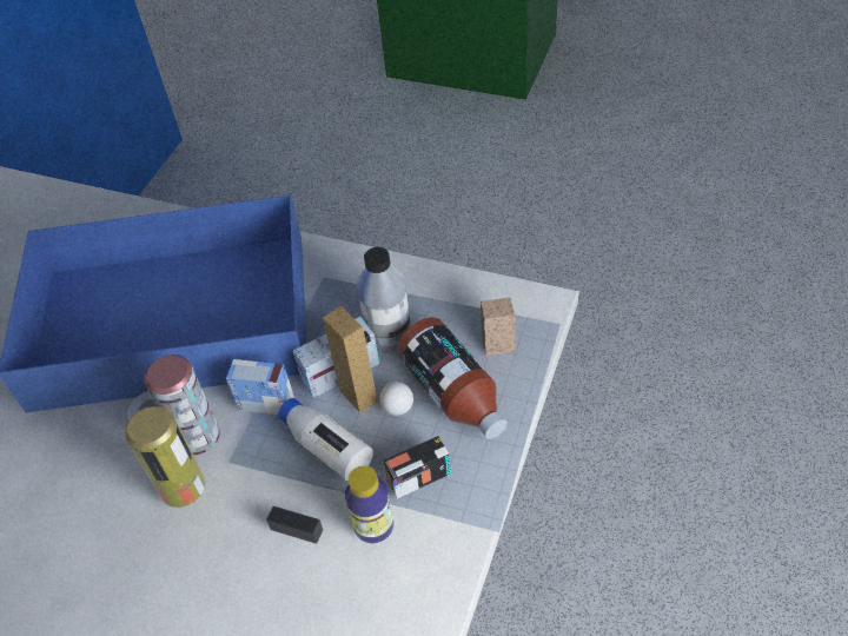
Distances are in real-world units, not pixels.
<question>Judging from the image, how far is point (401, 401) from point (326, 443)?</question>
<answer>102 mm</answer>
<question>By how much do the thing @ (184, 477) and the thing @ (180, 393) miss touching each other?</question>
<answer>16 mm</answer>
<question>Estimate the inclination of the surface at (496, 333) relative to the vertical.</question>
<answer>0 deg</answer>
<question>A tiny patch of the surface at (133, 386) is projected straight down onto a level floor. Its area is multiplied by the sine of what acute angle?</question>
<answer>0 deg</answer>
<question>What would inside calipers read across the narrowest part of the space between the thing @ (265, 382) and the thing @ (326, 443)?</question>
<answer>6 mm</answer>
